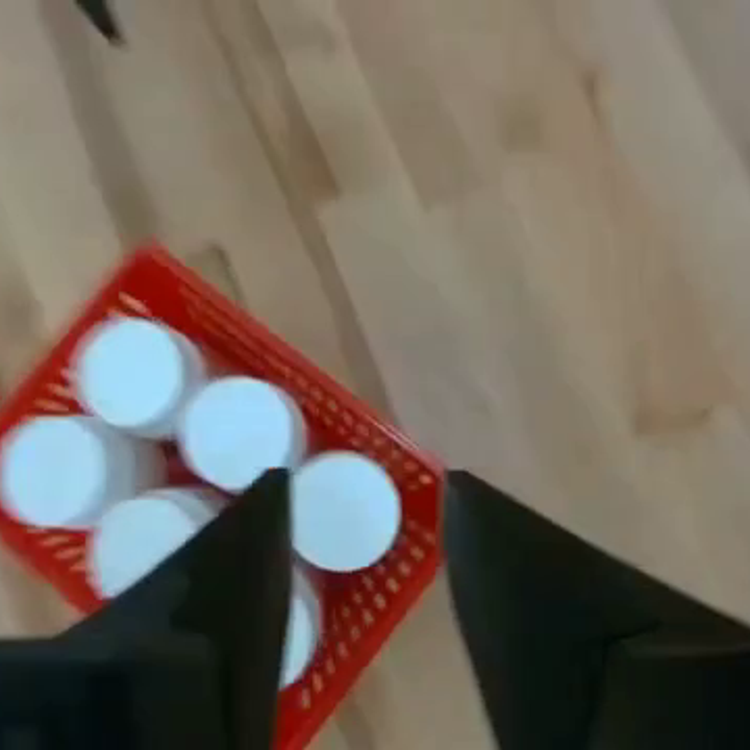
Sorting detections by x descending, would the plain white pill bottle seen at (138, 365) come before or after an object sitting exactly at the image centre? -> after
With the gripper at the image centre, which of its sides is more likely to bump the red basket seen at (157, 290), right or left? -> left
Which side of the red basket seen at (157, 290) would you tap to send it away from the middle of the picture, right or left? -> right
Sliding the camera sideways to get the plain white pill bottle seen at (138, 365) out of the shot quickest, which way should it move, left or right? -> right
